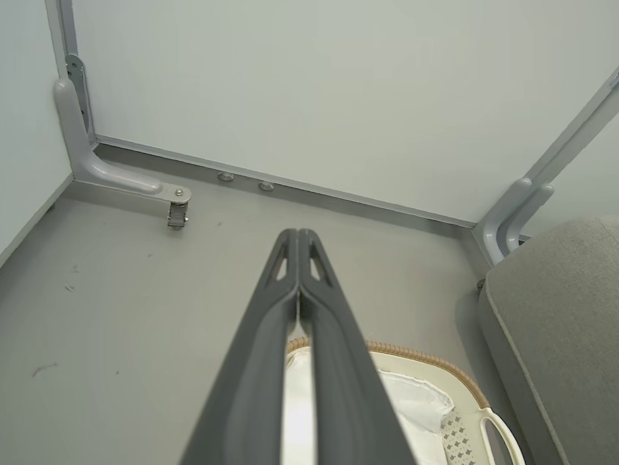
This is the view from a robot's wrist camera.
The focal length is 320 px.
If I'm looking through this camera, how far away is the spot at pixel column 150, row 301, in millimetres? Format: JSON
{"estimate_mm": 549}
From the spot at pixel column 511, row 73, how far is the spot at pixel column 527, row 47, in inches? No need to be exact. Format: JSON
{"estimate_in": 2}
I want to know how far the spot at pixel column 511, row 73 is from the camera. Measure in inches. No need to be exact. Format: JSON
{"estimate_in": 24}
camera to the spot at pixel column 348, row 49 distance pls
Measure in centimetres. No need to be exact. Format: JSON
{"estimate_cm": 59}
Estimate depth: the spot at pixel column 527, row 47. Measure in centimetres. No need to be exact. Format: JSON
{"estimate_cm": 59}
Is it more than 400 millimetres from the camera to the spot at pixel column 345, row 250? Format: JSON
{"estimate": true}
